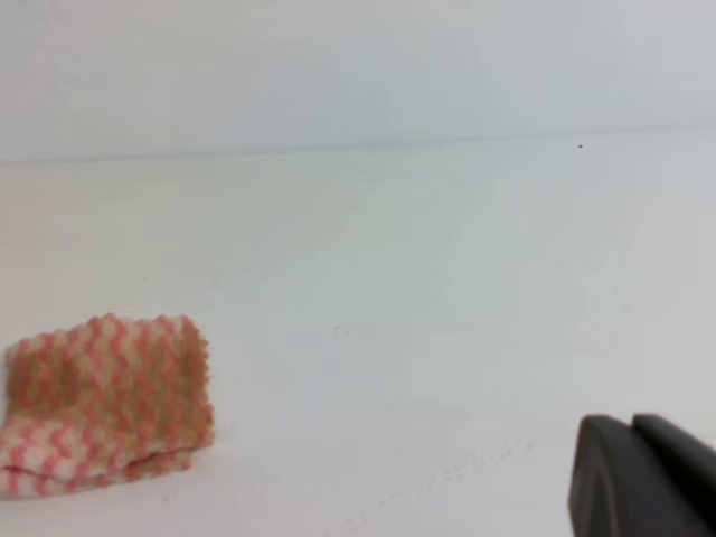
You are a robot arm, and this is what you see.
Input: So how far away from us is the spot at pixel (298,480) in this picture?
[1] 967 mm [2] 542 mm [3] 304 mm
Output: 3
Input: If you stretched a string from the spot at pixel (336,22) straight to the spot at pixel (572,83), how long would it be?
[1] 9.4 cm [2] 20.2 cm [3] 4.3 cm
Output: 2
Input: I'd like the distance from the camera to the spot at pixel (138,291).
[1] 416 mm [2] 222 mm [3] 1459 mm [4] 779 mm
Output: 1
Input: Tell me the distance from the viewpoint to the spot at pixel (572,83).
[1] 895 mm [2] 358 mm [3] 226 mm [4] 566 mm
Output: 4
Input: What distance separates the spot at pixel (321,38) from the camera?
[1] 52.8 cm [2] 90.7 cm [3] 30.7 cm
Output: 1
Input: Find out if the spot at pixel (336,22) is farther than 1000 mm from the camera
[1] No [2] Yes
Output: 1
